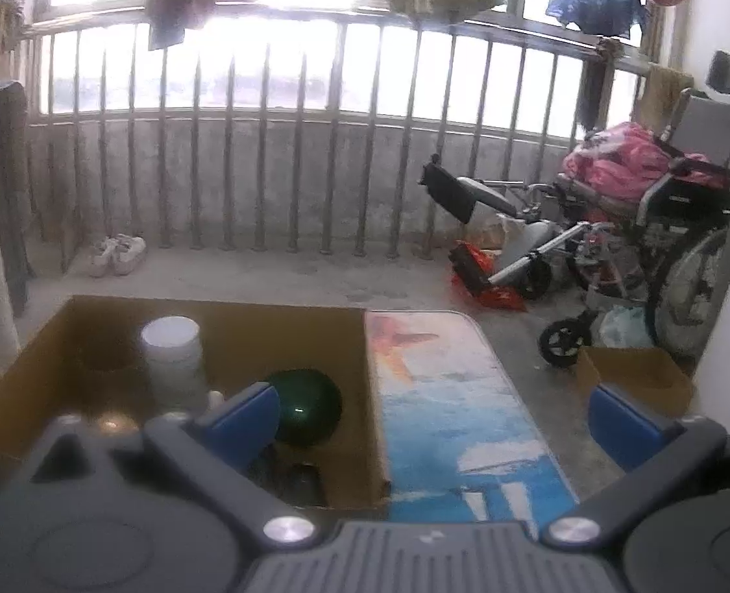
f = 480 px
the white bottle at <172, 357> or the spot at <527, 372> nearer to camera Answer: white bottle at <172, 357>
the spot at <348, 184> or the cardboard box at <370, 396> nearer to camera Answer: cardboard box at <370, 396>
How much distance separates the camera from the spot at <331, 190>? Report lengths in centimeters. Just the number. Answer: 207
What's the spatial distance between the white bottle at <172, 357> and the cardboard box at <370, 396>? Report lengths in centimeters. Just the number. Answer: 17
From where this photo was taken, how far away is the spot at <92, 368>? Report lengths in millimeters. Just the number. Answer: 432
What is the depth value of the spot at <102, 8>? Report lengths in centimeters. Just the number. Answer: 166
